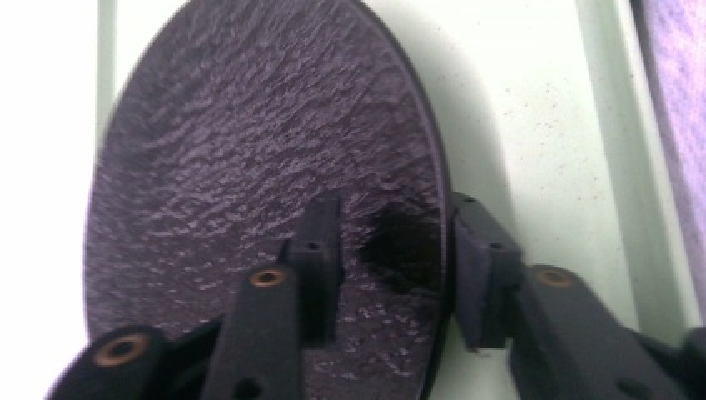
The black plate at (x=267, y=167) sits 5.4 in from the camera.
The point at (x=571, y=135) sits 4.1 in from the camera.
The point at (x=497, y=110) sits 4.5 in from the camera.
